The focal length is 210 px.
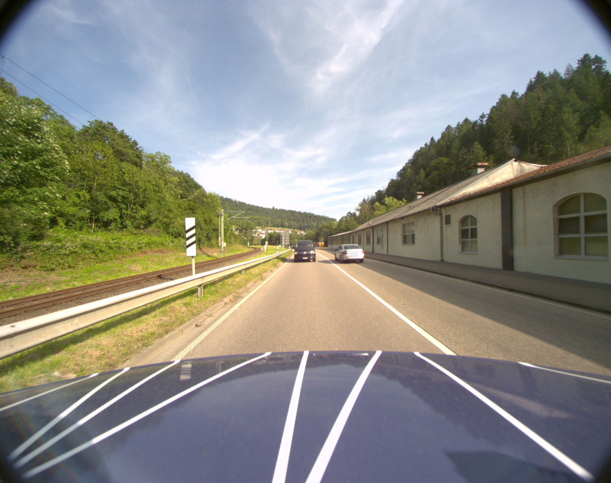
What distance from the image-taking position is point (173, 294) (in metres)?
4.70

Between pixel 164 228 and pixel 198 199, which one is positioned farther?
pixel 198 199

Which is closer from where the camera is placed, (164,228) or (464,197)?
(464,197)

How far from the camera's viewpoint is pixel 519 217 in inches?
363

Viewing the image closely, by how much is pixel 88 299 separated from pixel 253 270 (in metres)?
6.63

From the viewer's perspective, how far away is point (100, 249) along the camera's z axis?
17762mm

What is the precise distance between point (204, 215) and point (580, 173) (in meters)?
49.7

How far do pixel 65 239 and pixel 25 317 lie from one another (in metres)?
18.2

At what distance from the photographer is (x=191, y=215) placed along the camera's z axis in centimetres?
3900

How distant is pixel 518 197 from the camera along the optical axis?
9.24 meters

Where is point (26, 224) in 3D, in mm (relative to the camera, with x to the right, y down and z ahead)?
(-18072, -1274, 13818)

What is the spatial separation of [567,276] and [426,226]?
9.21 m

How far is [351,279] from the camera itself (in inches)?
380

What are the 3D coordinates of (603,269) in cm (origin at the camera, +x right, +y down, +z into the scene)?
(920, 79, 665)

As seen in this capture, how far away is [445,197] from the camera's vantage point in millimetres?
16014

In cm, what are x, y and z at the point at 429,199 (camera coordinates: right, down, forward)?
(1167, -421, 2036)

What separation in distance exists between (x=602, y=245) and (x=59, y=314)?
16.0 m

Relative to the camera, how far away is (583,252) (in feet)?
23.8

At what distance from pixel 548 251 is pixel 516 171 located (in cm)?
991

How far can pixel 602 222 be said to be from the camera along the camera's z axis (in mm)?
6762

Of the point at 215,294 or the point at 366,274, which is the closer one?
the point at 215,294

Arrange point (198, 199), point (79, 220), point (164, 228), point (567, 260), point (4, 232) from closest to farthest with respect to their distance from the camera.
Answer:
point (567, 260)
point (4, 232)
point (79, 220)
point (164, 228)
point (198, 199)

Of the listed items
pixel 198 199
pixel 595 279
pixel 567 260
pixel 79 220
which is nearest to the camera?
pixel 595 279
